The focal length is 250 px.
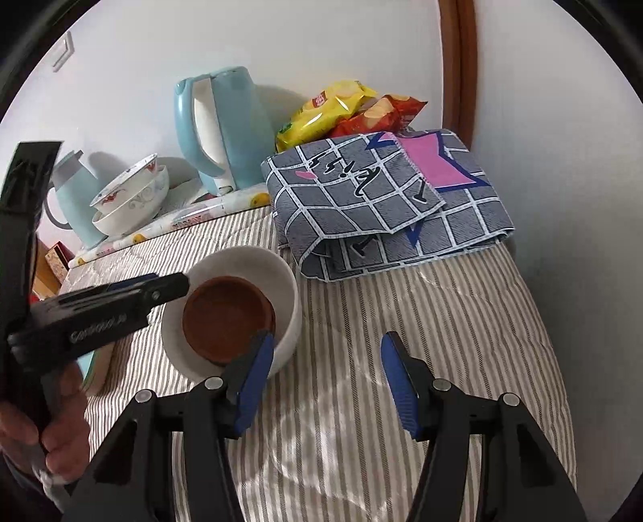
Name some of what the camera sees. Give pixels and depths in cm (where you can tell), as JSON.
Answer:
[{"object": "light blue kettle", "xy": [221, 125], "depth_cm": 27.7}, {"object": "folded grey checked cloth", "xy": [382, 201], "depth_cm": 25.6}, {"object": "blue jug", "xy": [72, 193]}, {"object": "small brown dish", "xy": [225, 317], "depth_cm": 17.9}, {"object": "white bowl", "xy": [289, 289], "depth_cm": 18.4}]

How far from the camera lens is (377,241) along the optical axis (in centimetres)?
25.2

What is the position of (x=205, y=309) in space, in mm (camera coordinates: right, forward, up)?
(-96, 178, -29)

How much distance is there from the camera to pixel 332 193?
25.6 centimetres

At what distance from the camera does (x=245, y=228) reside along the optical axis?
320 mm

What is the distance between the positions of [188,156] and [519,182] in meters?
0.497

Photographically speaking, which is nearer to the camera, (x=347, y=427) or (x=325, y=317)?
(x=347, y=427)

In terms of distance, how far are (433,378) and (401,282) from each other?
0.162m

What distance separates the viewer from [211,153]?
297 mm

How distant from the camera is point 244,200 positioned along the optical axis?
322mm

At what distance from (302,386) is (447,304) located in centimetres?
14.9

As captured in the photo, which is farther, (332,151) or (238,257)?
(332,151)

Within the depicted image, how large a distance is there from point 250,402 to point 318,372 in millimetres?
124

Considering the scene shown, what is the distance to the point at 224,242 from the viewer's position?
12.18 inches

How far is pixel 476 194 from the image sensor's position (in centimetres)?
23.2

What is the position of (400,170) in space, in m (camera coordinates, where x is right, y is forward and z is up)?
(0.085, 0.260, 0.119)

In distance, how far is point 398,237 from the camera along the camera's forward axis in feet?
0.824
